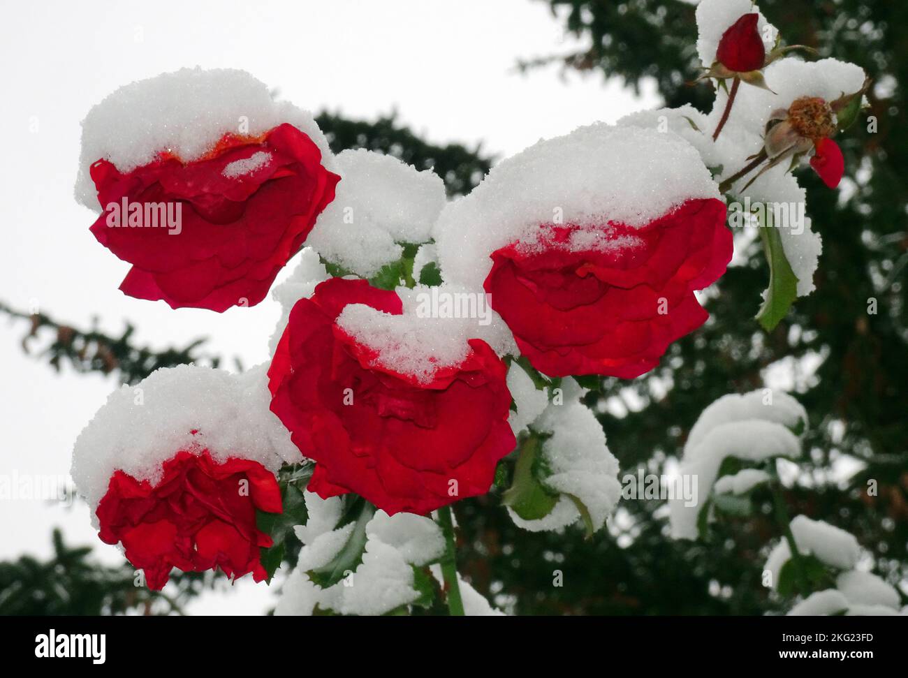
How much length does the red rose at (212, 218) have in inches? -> 3.0
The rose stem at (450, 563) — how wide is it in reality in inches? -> 0.2
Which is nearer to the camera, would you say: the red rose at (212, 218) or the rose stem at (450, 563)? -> red rose
